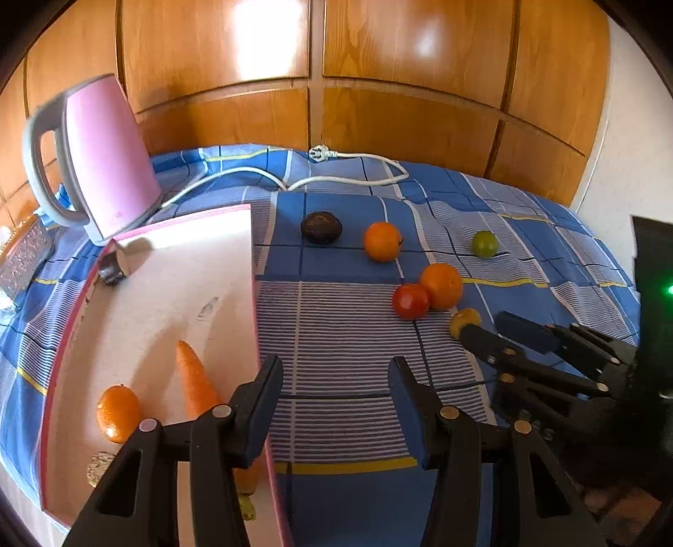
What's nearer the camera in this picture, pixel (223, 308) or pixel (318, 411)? Pixel (318, 411).
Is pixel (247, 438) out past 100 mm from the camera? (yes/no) No.
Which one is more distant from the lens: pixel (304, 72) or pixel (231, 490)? Pixel (304, 72).
